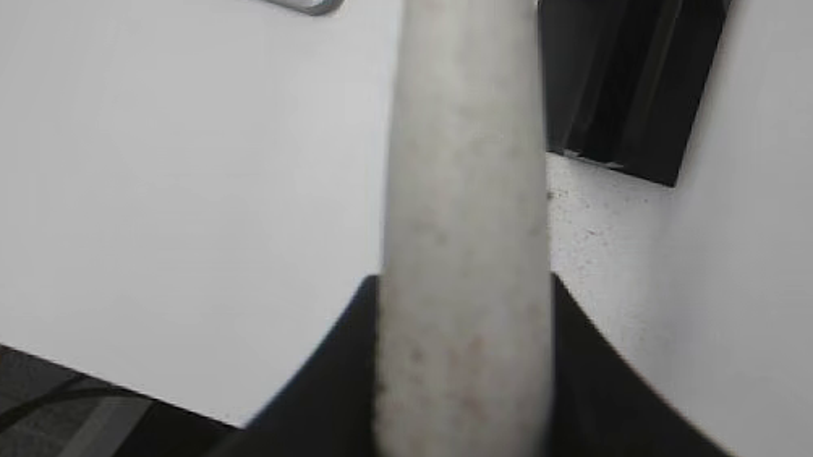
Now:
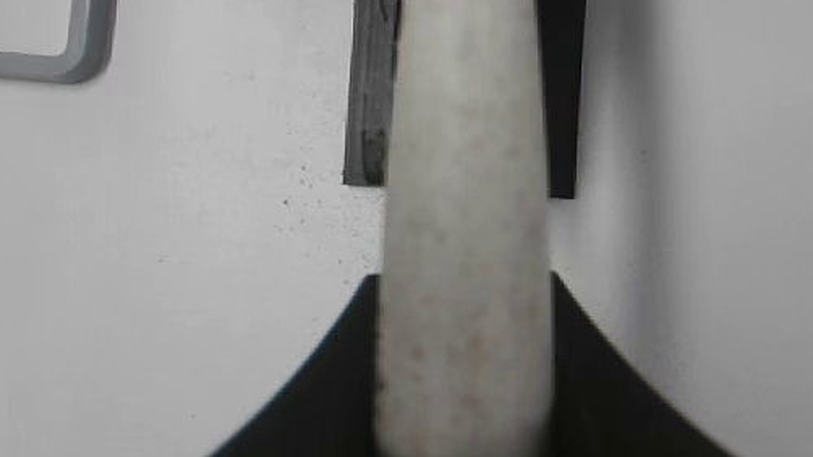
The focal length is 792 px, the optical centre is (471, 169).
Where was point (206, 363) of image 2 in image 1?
[368, 244]
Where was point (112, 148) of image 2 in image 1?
[332, 68]
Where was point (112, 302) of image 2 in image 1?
[309, 182]
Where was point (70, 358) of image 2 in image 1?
[270, 217]
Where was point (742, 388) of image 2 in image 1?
[769, 357]
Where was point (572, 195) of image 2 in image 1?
[674, 186]
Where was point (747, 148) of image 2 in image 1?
out of view
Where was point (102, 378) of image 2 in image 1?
[290, 236]
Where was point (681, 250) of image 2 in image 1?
[748, 243]
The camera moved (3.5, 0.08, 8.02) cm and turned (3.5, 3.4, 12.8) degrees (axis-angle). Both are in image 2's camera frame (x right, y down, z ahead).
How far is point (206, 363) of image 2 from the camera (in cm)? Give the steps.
In image 1: (368, 244)
Lens distortion: small
Corrected for the turn = (368, 244) rotated by (-3.5, -3.4, -12.8) degrees = (344, 320)
Shift in x = 344 - 206 = 138 px
Pixels from centre = 344 - 471 = -127 px
Depth = (focal length * move right - pixels from centre * move ahead) / shift = (792 * 3.5 - (-127) * 8.02) / 138 = (2772 - (-1018.54)) / 138 = 3790.54 / 138 = 27.5 cm
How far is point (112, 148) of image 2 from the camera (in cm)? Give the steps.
In image 1: (332, 68)
Lens distortion: small
Corrected for the turn = (332, 68) rotated by (-3.5, -3.4, -12.8) degrees = (270, 154)
Shift in x = 270 - 112 = 158 px
Pixels from centre = 270 - 471 = -201 px
Depth = (focal length * move right - pixels from centre * move ahead) / shift = (792 * 3.5 - (-201) * 8.02) / 158 = (2772 - (-1612.02)) / 158 = 4384.02 / 158 = 27.7 cm
